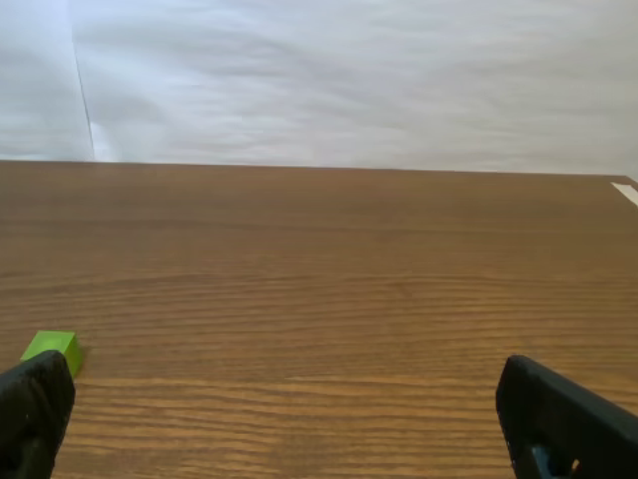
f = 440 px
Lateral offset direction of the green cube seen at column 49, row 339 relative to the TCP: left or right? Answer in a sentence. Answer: The side of the gripper that the green cube seen at column 49, row 339 is on is the left.
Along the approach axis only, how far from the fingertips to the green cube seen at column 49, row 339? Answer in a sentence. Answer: The axial distance from the jaws to the green cube seen at column 49, row 339 is 15.7 cm.
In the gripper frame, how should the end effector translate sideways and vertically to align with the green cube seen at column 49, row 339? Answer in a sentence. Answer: The alignment correction needed for the green cube seen at column 49, row 339 in the gripper's own frame is 16.5 cm to the left and 12.7 cm down.
